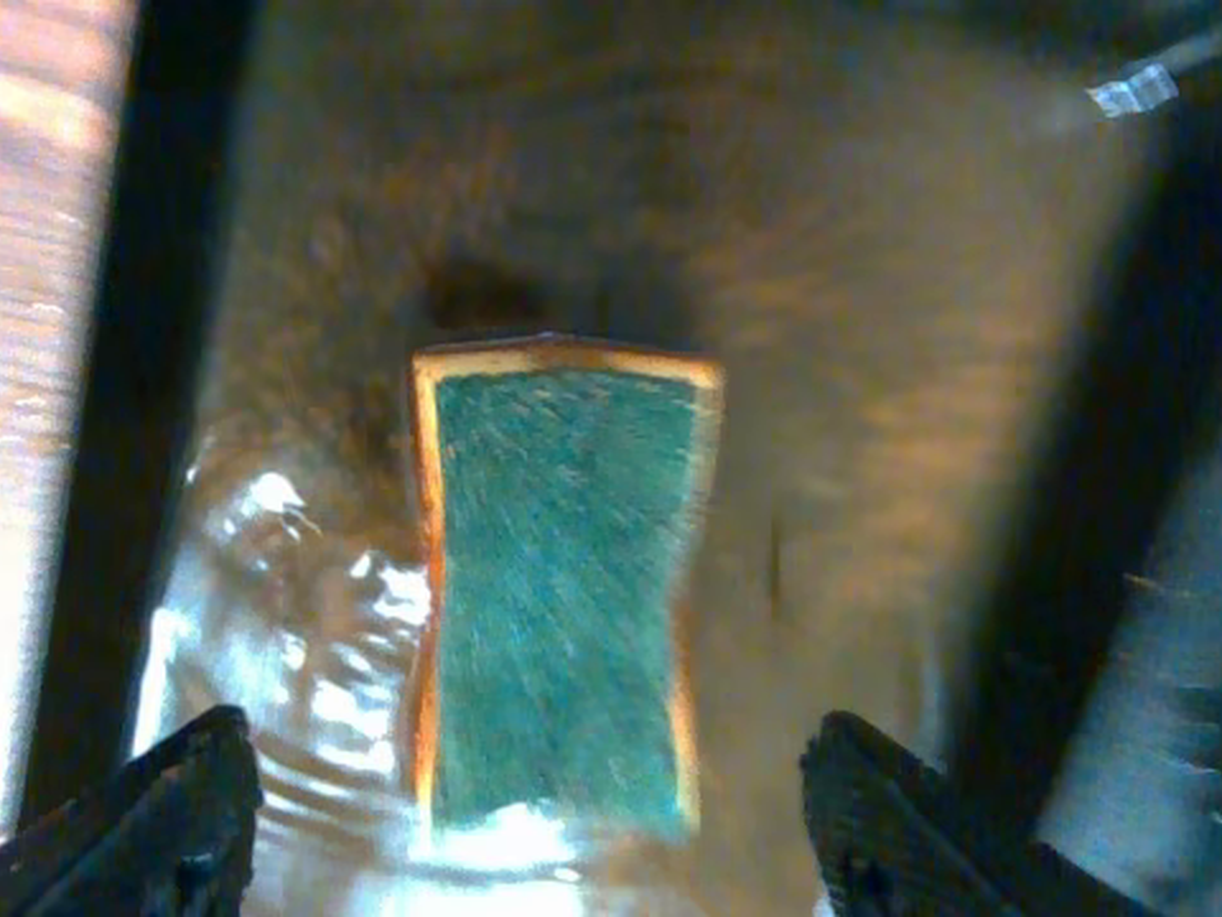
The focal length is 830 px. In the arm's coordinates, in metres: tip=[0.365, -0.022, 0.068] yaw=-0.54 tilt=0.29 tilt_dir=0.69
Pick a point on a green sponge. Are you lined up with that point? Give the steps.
Green sponge: at (558, 574)
Where the gripper would land: (500, 597)
Offset right in the image ≈ 0.010 m
Offset up in the image ≈ 0.003 m
Image right, in the arm's axes = (cos(yaw), sin(yaw)) = (cos(-0.54), sin(-0.54)) = (0.858, -0.514)
Image up, in the arm's axes = (-sin(yaw), cos(yaw)) = (0.514, 0.858)
Move = offset right × image right + offset up × image up = 0.010 × (0.858, -0.514) + 0.003 × (0.514, 0.858) = (0.010, -0.003) m
Goal = tip + move = (0.365, -0.022) + (0.010, -0.003) = (0.375, -0.025) m
Distance to move = √(0.010² + (-0.003)²) = 0.010 m
Lined up (within 0.02 m)? 0.010 < 0.02, so yes
